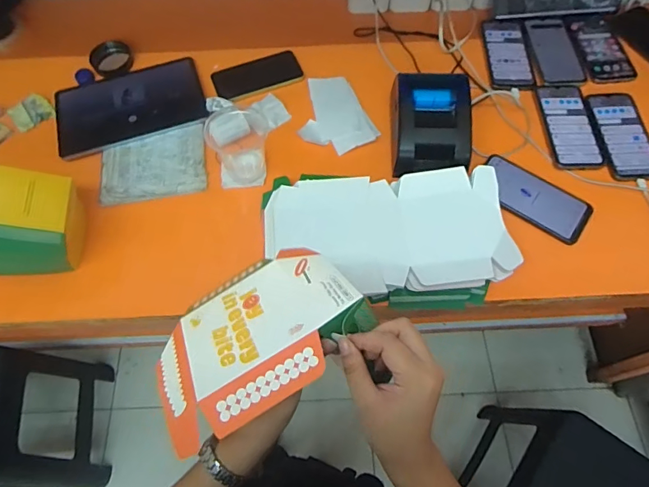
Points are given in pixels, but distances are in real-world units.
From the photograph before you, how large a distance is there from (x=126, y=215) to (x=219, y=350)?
0.393 meters

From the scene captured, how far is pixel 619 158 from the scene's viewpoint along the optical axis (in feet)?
2.303

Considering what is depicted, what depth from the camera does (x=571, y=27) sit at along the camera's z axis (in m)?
0.828

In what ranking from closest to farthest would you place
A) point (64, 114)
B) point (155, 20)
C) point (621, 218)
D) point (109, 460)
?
1. point (621, 218)
2. point (64, 114)
3. point (155, 20)
4. point (109, 460)

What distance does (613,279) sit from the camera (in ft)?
2.003

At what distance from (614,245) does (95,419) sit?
133.5 centimetres

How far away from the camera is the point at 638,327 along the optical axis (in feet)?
3.904

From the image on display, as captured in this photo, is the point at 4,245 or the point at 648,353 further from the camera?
the point at 648,353

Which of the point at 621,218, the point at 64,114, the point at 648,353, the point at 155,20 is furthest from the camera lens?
the point at 648,353

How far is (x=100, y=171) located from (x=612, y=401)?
1450 millimetres

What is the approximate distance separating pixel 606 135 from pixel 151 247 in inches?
29.37

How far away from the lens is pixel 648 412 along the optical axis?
1.212 m

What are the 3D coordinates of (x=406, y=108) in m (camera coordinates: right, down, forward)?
(0.119, -0.197, 0.649)

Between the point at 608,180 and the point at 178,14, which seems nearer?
the point at 608,180

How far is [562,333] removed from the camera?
1.402 metres

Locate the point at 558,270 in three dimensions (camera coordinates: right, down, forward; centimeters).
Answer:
(33.1, 3.9, 63.3)

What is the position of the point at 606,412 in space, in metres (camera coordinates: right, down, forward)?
(0.812, 0.488, 1.293)

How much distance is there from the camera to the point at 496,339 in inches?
54.82

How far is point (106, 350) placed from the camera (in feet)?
4.153

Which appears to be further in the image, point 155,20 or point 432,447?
point 155,20

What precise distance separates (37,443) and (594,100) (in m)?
1.615

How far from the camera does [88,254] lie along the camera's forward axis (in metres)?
0.671

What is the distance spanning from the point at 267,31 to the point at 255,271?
0.767m
